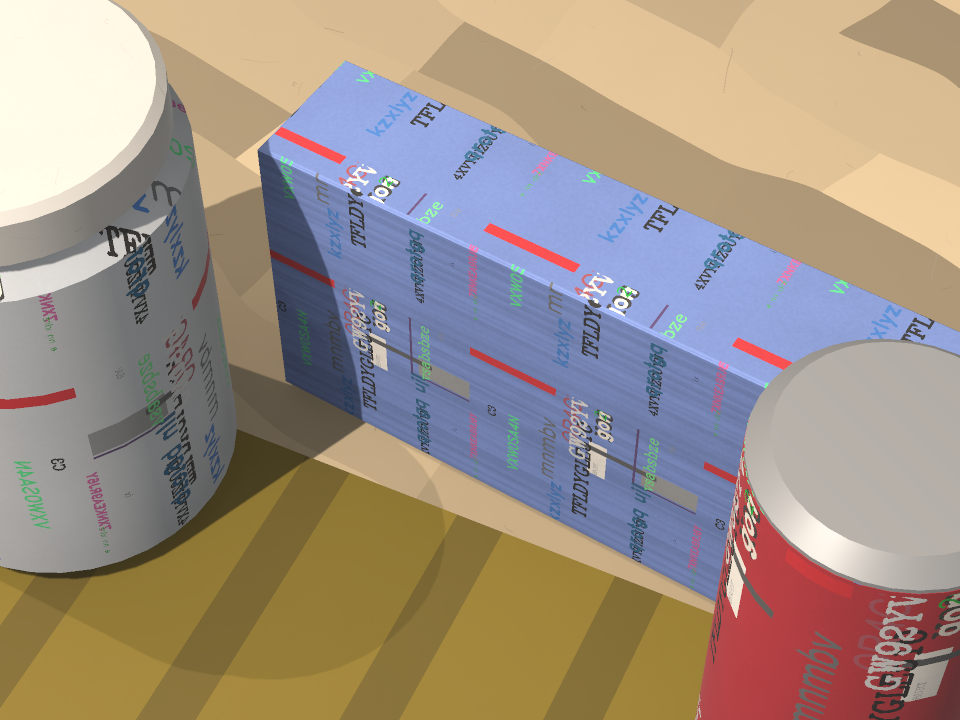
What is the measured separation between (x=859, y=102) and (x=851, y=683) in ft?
0.895

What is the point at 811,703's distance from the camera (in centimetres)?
35.7

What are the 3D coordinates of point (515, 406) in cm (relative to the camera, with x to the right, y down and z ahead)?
(0.8, 1.1, 46.2)

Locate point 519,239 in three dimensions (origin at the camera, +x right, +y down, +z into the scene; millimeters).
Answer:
(9, -26, 430)

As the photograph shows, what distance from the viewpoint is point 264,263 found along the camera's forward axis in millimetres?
542

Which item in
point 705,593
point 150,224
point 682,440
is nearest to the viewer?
point 150,224

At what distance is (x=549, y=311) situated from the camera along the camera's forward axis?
42.9 cm

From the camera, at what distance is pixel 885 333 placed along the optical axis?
413mm

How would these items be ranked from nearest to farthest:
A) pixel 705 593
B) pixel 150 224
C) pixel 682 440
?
1. pixel 150 224
2. pixel 682 440
3. pixel 705 593

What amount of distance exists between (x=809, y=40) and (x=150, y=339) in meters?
0.259

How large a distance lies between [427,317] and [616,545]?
0.244 ft

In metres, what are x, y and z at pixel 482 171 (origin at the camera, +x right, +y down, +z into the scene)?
(0.001, -0.042, 0.443)

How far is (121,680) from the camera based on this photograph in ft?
1.508

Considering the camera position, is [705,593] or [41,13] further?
[705,593]

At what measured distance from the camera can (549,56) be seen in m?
0.594

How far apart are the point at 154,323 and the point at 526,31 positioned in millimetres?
216

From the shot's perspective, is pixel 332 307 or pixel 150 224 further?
pixel 332 307

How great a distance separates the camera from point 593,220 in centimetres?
43.4

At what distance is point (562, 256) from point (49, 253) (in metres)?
0.108

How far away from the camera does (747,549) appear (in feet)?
1.133

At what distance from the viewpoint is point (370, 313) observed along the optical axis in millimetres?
469

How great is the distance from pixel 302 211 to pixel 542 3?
0.181 m
